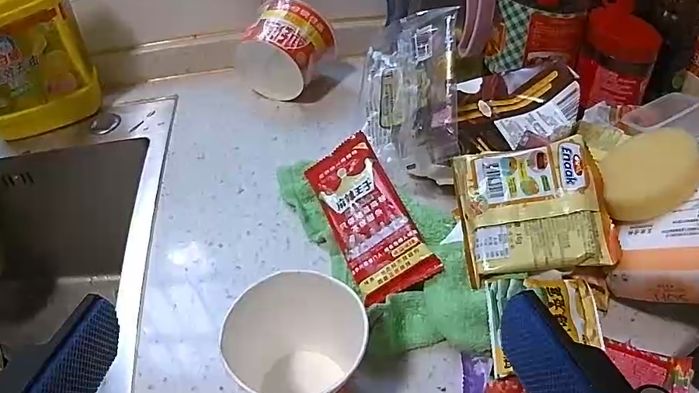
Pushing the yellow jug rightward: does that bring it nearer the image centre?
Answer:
yes
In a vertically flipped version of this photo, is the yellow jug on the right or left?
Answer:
left
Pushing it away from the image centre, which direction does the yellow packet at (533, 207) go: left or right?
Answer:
right
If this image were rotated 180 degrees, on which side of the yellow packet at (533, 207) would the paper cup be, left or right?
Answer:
right
